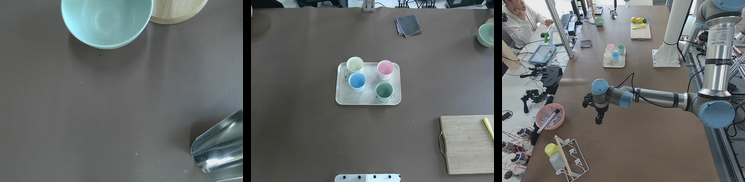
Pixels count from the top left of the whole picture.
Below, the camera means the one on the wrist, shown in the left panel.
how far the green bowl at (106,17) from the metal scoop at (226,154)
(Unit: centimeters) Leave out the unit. 28.8
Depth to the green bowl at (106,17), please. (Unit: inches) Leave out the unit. 12.6
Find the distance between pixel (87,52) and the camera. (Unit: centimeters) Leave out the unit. 32.2
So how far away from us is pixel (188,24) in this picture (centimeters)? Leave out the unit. 31.2
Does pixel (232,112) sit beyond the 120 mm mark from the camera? Yes.
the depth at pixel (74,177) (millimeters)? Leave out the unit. 307
